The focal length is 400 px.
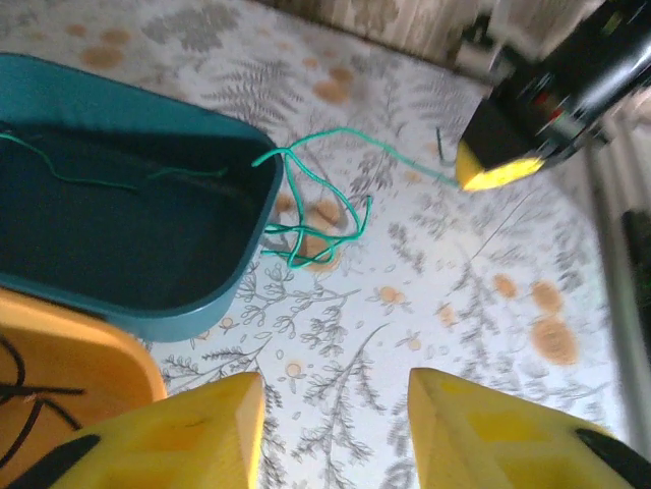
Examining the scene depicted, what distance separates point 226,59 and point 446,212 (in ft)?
0.961

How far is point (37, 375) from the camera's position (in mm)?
221

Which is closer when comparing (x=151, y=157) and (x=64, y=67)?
(x=64, y=67)

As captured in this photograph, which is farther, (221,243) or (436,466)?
(221,243)

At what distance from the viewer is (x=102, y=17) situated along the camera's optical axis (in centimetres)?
43.7

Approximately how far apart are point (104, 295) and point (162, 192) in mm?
95

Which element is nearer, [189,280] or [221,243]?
[189,280]

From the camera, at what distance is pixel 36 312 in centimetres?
18.7

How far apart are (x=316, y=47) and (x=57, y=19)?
11.17 inches

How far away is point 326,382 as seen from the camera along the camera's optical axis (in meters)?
0.257

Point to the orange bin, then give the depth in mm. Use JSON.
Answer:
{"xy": [81, 350], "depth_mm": 207}

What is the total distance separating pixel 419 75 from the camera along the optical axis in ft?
1.648

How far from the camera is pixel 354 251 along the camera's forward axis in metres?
0.323

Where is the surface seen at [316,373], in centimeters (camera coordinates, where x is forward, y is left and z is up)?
(25.9, 0.8, -8.4)

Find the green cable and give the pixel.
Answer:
[300,205]

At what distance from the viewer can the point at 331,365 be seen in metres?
0.264

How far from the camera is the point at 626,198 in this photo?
1.447 ft

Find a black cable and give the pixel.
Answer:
(31, 392)

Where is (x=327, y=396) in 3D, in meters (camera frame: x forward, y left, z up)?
(0.252, 0.001, -0.097)

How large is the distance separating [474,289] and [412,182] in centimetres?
12.0
